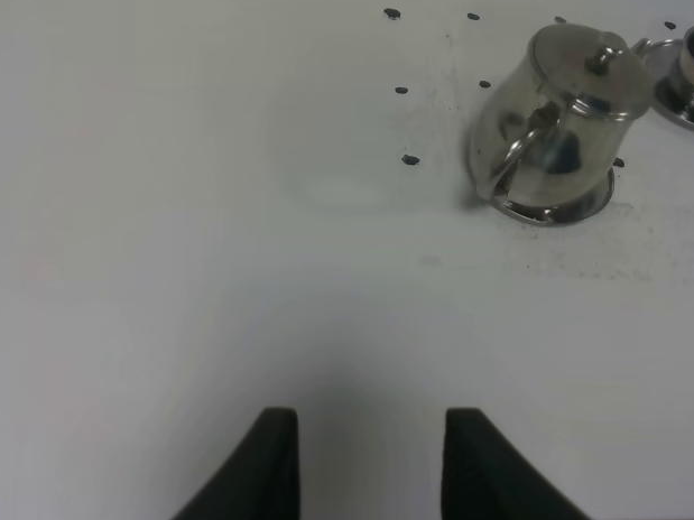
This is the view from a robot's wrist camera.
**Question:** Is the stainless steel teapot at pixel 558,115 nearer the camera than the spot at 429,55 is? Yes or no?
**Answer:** Yes

